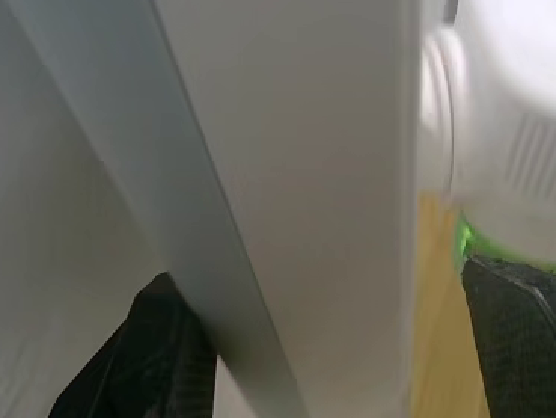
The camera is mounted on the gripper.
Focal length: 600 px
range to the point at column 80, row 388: 0.067 m
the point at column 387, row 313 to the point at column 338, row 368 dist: 0.015 m
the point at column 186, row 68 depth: 0.053 m
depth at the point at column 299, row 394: 0.093 m
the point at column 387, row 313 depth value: 0.079 m
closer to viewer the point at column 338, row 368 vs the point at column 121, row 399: the point at column 121, row 399
